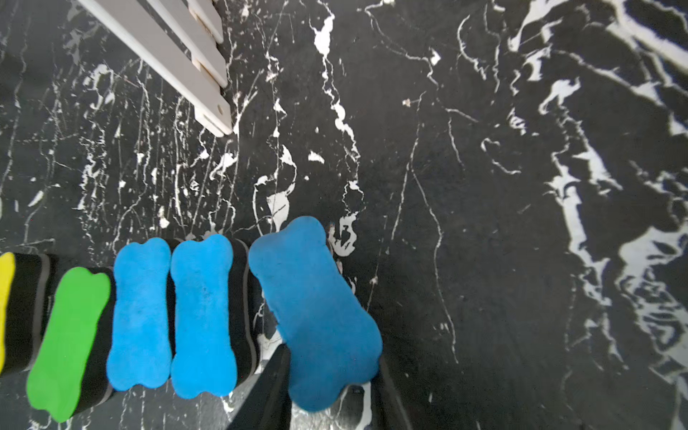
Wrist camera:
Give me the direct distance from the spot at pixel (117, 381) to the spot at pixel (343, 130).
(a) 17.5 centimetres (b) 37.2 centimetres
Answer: a
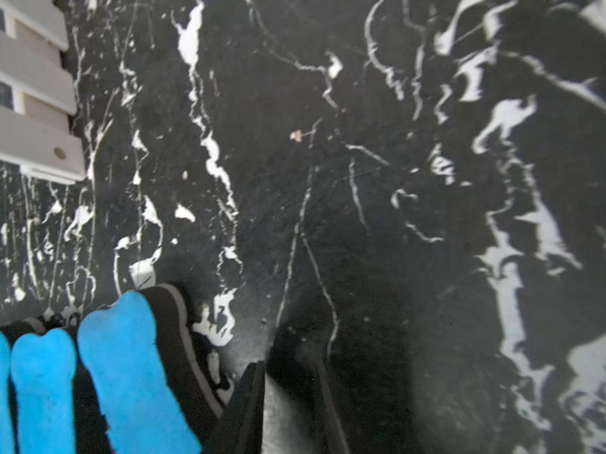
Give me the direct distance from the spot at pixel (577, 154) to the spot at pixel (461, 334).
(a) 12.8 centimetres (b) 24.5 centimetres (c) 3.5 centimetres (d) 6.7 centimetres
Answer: d
